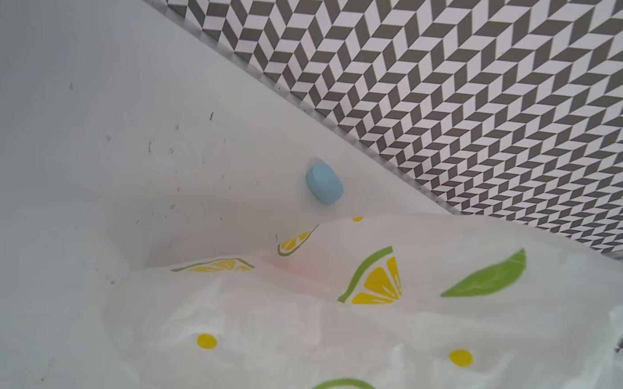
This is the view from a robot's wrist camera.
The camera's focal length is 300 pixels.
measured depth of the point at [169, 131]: 381 millimeters
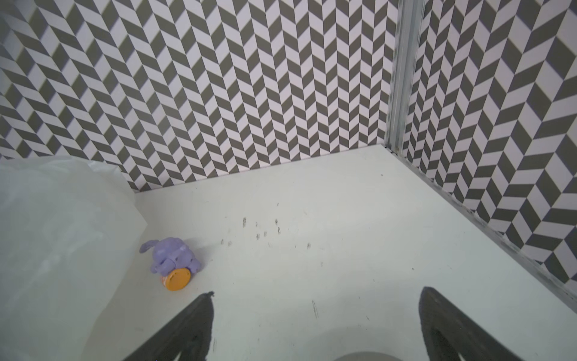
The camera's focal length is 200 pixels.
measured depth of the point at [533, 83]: 236 millimeters
